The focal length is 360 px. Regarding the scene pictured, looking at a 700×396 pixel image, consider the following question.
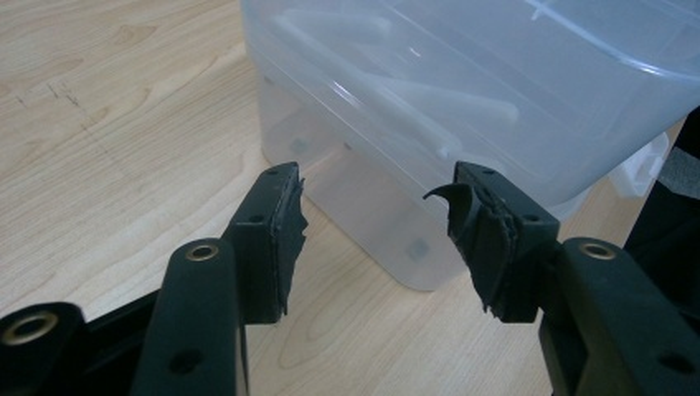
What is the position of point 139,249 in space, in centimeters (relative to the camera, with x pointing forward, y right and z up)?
(21.9, -13.0, -3.2)

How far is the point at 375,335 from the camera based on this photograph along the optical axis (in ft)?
0.714

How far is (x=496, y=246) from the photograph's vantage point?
85 mm

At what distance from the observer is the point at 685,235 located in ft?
1.162

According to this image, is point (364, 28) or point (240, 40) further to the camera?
point (240, 40)

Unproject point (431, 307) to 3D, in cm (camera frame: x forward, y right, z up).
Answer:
(23.2, 5.3, -7.1)

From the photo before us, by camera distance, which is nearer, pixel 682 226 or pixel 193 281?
pixel 193 281

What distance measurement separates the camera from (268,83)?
197 mm

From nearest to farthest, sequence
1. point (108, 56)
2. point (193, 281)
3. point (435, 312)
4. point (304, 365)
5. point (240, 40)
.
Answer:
point (193, 281) < point (304, 365) < point (435, 312) < point (108, 56) < point (240, 40)

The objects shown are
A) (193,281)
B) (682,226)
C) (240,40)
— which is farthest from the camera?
(682,226)

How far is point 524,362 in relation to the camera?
22.4 centimetres

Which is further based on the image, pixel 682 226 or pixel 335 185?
pixel 682 226

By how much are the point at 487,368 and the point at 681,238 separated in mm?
283

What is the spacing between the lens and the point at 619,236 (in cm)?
28.5

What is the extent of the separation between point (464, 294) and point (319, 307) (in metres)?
0.098

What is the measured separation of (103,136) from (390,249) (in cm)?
21.8

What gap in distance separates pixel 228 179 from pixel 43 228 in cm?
11.2

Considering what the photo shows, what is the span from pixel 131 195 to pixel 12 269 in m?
0.072

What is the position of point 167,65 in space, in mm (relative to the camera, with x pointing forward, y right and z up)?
(297, -152, 111)

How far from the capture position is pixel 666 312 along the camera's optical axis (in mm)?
57

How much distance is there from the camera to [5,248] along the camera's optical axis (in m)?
0.207

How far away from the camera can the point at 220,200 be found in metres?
0.245

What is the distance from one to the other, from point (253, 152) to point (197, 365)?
232 millimetres
